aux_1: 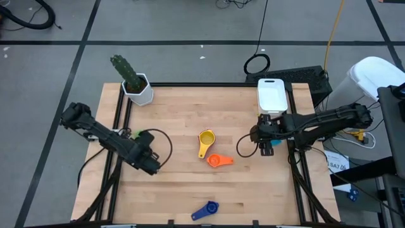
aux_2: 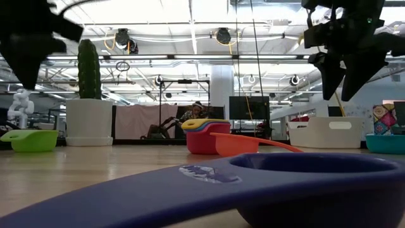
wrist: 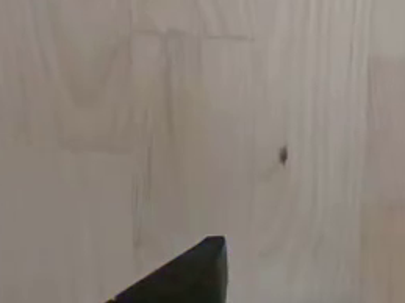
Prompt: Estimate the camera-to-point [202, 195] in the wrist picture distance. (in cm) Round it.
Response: 20 centimetres

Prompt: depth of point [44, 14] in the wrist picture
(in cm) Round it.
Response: 19 centimetres

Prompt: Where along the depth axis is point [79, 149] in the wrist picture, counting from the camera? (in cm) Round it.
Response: 20 centimetres

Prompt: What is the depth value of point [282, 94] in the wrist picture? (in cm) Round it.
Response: 20 centimetres

